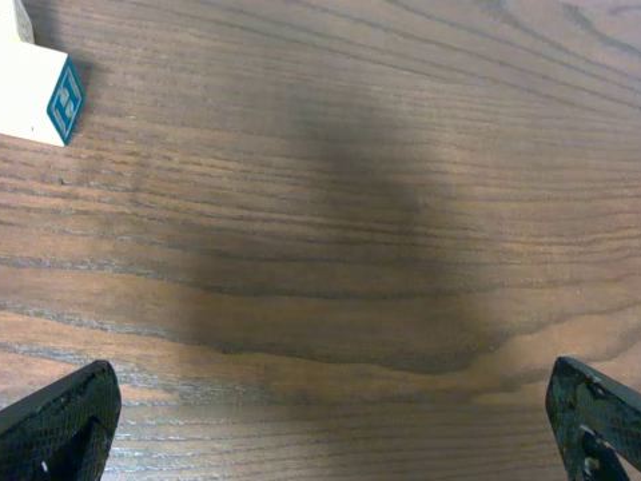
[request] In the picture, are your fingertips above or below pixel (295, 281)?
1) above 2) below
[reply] 2) below
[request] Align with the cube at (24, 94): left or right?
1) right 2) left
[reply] 2) left
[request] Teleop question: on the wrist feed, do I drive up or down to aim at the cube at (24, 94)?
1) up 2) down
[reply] 1) up
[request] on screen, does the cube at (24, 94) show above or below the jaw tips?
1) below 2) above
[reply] 2) above
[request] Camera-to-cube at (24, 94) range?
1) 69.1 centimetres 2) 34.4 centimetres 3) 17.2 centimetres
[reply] 3) 17.2 centimetres
